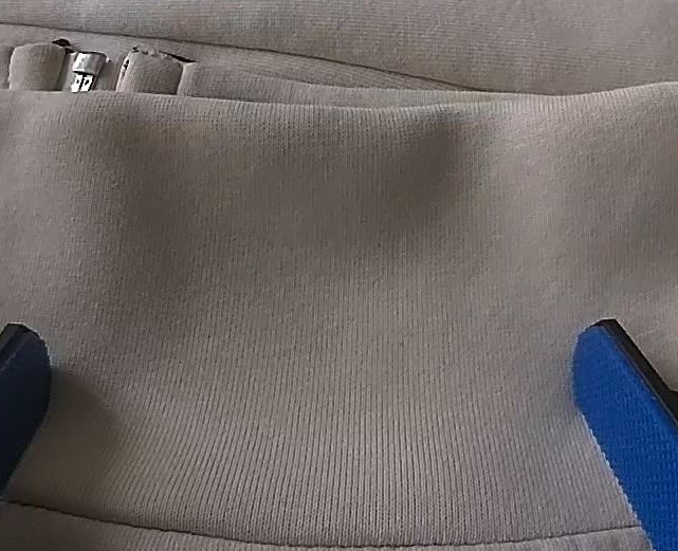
The depth of the jacket @ (349, 204) is 11.8 cm.
From where the picture was taken, the spot at pixel (394, 193) is about 11.8 cm away.
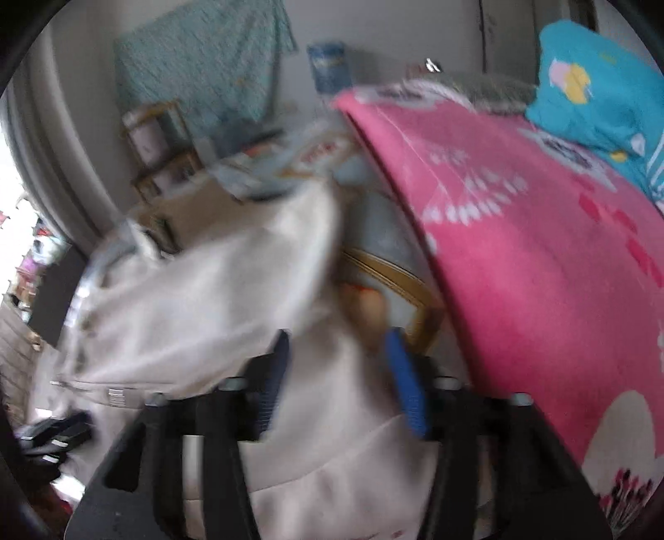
The depth of the patterned bedsheet @ (390, 245) is 22.8 cm.
From where the picture was taken, the pink patterned blanket @ (518, 249) is about 18.4 cm away.
